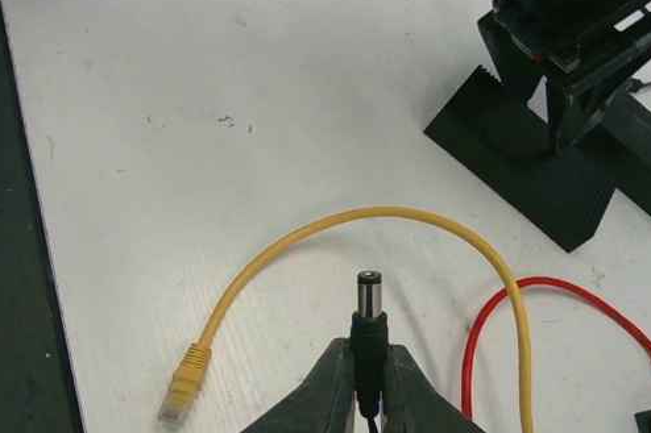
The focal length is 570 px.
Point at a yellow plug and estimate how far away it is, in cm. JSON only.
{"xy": [187, 378], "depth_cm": 27.5}
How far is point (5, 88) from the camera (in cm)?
30.8
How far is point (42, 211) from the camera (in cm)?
29.1
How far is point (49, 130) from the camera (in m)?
0.31
